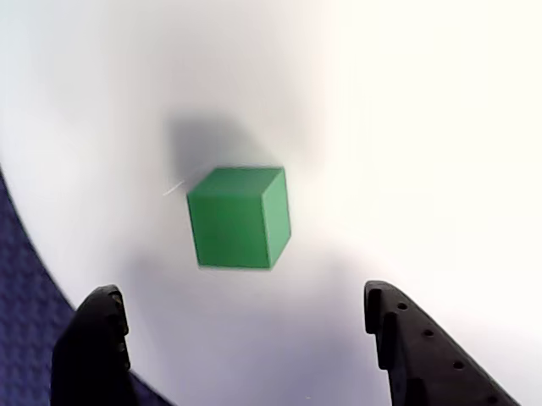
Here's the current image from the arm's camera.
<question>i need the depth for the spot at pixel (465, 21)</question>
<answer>It's roughly 10.9 cm from the lens.</answer>
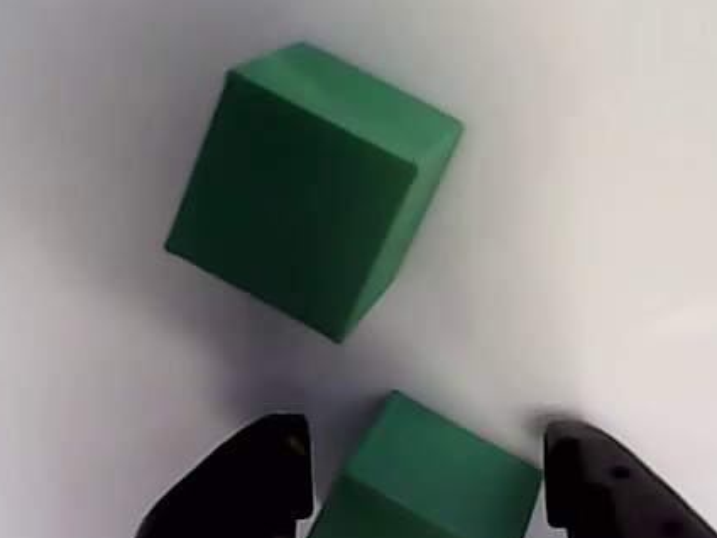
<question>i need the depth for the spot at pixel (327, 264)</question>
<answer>It's roughly 8.4 cm from the lens.</answer>
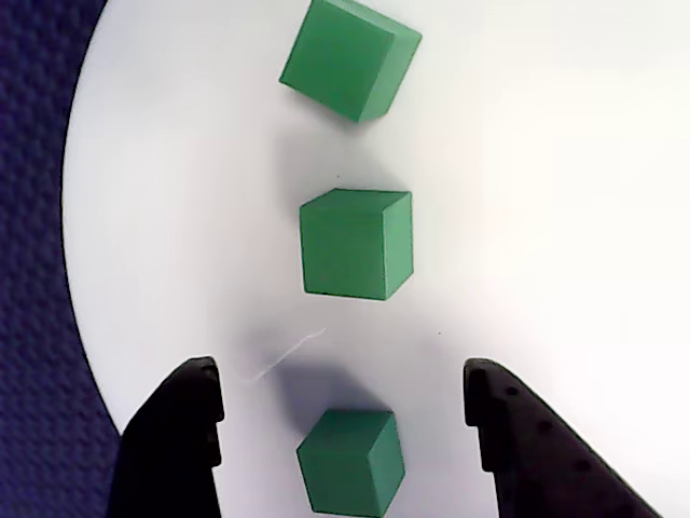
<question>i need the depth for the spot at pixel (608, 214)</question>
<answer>It's roughly 13.0 cm from the lens.</answer>
